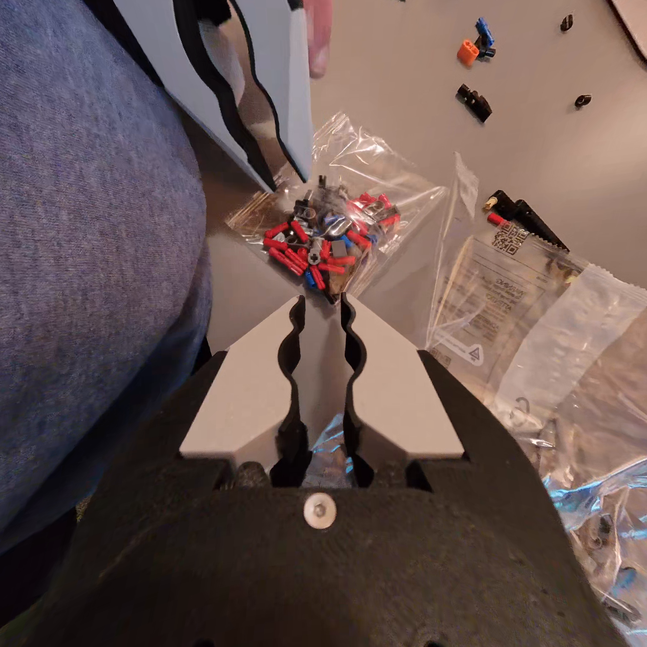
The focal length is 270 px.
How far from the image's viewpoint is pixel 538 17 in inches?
9.72

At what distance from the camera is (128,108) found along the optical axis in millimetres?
103

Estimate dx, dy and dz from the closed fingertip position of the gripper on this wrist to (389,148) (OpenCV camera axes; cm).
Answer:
(4.7, -11.1, 4.2)

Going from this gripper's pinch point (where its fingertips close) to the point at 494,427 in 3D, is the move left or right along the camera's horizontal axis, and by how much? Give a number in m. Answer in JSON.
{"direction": "right", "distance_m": 0.043}

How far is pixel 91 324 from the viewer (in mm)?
84

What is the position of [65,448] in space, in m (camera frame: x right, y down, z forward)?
(-0.084, 0.041, 0.089)

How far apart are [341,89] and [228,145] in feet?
0.377

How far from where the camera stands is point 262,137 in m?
0.177

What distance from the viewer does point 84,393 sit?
0.087 m

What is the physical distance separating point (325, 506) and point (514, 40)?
37.4 centimetres

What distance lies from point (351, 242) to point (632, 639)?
0.276 meters

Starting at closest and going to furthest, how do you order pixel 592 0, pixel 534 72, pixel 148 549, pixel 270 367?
1. pixel 148 549
2. pixel 270 367
3. pixel 534 72
4. pixel 592 0

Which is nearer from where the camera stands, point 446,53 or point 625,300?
point 625,300

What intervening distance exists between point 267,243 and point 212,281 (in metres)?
0.038

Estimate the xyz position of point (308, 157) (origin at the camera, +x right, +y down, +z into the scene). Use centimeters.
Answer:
(-0.8, -8.8, 14.4)

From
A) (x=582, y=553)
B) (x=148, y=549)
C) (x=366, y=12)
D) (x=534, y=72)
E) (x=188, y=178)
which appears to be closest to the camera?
(x=148, y=549)

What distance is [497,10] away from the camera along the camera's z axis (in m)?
0.238

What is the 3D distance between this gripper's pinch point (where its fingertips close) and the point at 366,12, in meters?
0.236

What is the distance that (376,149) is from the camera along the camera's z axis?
192 millimetres

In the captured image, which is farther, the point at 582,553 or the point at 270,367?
the point at 582,553

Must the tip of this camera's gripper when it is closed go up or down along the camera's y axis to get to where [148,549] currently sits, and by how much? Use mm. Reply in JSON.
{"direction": "down", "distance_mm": 52}

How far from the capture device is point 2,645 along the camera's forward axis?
0.130 m

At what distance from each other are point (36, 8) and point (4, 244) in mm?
73

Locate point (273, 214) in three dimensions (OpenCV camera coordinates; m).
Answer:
(-0.031, -0.068, 0.170)

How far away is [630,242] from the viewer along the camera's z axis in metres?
0.222

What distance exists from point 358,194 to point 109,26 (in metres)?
0.137
